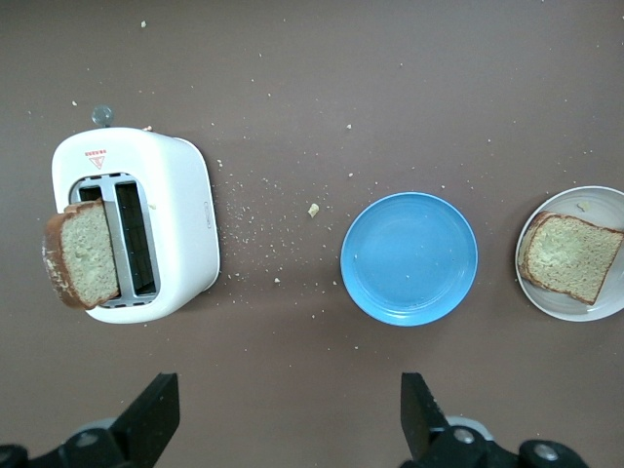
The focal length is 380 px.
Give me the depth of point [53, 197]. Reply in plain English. The depth of point [53, 197] is 57.8 cm.
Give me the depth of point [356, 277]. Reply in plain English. The depth of point [356, 277] is 56.5 cm.
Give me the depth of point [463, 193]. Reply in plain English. The depth of point [463, 193] is 55.4 cm.
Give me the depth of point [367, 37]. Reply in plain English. The depth of point [367, 37] is 53.0 cm.
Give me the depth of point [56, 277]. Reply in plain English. The depth of point [56, 277] is 34.9 cm.
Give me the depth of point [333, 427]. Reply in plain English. The depth of point [333, 427] is 61.1 cm.
